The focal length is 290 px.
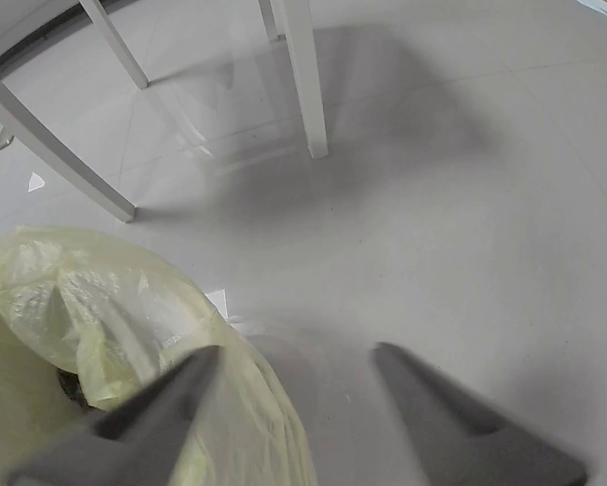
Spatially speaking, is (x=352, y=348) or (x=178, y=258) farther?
(x=178, y=258)

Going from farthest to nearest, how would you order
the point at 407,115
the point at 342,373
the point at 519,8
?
the point at 519,8 > the point at 407,115 > the point at 342,373

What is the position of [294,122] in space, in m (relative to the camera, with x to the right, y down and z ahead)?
(-0.014, -0.200, 0.456)

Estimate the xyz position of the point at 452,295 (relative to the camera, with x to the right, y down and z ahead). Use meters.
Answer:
(0.177, 0.066, 0.327)

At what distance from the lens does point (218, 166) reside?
0.44 m

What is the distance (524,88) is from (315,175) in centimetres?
44.4

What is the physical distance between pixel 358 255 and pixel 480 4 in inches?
30.40

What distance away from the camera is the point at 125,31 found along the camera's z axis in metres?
0.75

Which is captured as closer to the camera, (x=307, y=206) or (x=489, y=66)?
(x=307, y=206)

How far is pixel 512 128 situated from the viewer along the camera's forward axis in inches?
15.41

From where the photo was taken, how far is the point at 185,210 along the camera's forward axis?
0.42 meters

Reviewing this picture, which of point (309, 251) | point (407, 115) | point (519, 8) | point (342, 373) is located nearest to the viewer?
point (342, 373)

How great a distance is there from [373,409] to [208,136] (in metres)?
0.48

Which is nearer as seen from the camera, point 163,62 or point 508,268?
point 508,268

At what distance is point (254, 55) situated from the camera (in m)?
0.55

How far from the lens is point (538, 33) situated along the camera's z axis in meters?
0.47

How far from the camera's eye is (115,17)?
83.9cm

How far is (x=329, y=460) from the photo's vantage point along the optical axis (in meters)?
0.28

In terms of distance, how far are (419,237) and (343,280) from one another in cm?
11.1

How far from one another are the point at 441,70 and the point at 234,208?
0.46 m

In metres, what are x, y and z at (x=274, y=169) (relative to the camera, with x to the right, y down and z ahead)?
(-0.044, -0.110, 0.426)

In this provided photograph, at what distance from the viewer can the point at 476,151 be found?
0.39m

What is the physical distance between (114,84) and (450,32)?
857 mm
